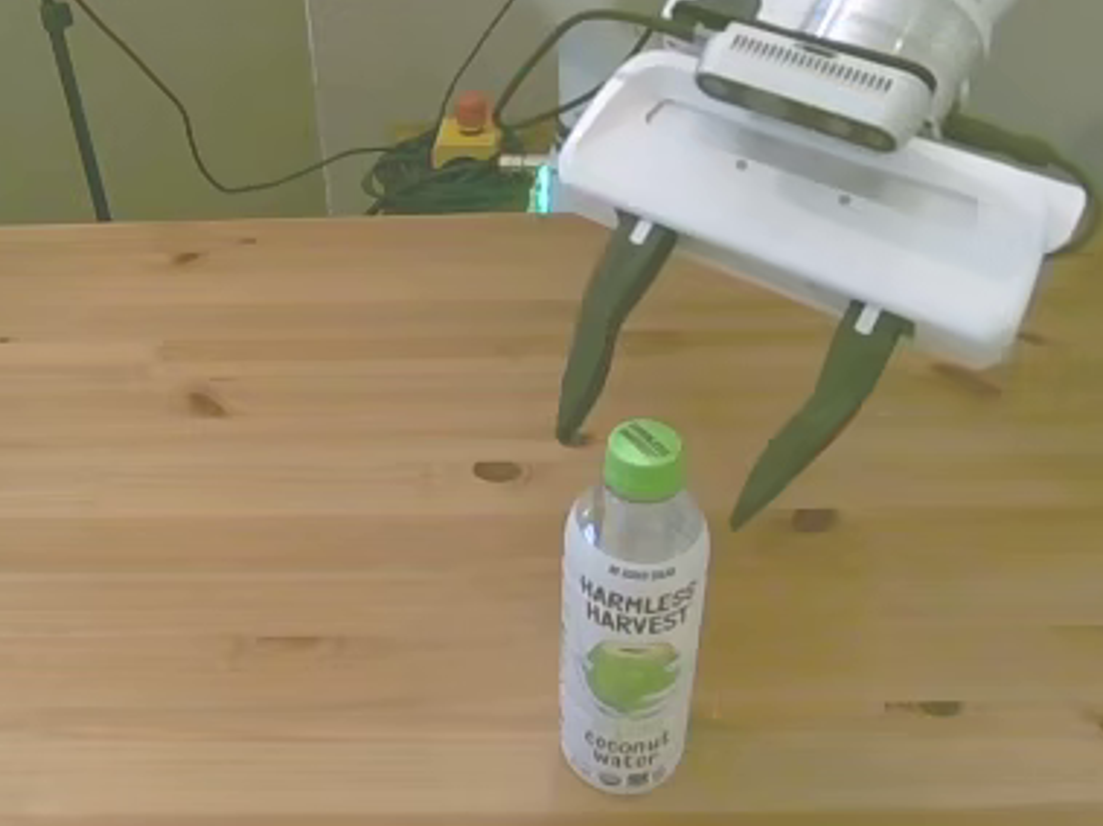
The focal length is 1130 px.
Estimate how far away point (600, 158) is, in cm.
49.6
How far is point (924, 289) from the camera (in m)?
0.426
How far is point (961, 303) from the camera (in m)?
0.419
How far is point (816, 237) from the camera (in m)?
0.449
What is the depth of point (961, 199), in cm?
43.8
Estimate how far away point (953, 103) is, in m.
0.458
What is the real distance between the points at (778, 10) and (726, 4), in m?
0.024
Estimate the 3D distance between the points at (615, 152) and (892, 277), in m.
0.127
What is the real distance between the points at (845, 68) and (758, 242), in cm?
7.7
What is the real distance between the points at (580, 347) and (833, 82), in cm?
14.9
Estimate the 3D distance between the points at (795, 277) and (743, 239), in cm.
3.4
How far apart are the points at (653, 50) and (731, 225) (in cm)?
9.1
